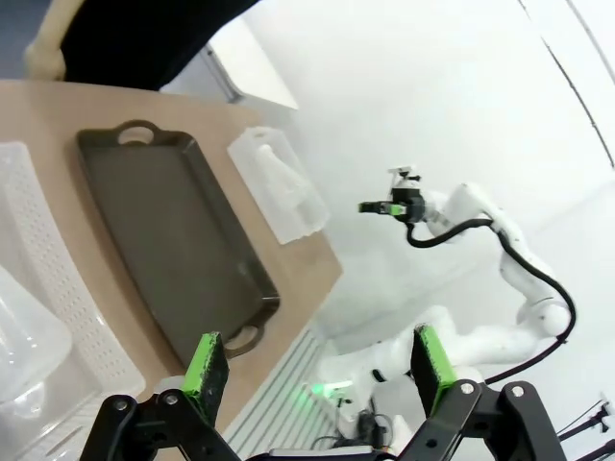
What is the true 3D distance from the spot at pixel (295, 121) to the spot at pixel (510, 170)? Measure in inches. 43.2 inches.
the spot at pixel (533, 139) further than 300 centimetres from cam No.
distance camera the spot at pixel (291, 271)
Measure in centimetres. 81.0 centimetres.
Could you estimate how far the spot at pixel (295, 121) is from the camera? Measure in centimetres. 164.3 centimetres.
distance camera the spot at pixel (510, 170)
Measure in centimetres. 151.0 centimetres.
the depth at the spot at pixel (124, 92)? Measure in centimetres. 56.5 centimetres.
